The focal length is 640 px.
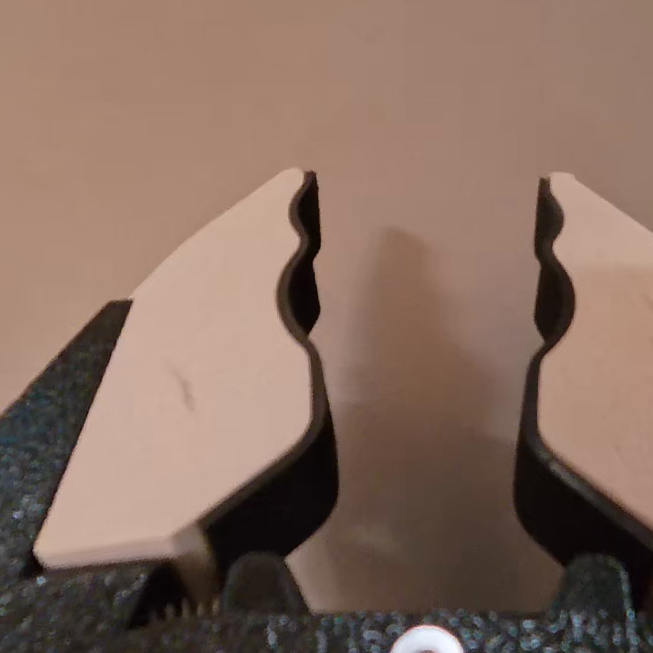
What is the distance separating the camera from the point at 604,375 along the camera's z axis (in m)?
0.077

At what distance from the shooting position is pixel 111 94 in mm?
214

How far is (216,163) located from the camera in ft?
0.679

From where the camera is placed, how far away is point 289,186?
119 millimetres

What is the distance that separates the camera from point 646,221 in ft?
0.616

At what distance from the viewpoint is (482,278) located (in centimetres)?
19.2

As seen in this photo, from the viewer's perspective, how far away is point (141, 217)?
0.679 ft

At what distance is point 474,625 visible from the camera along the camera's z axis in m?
0.055

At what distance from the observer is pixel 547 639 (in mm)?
53
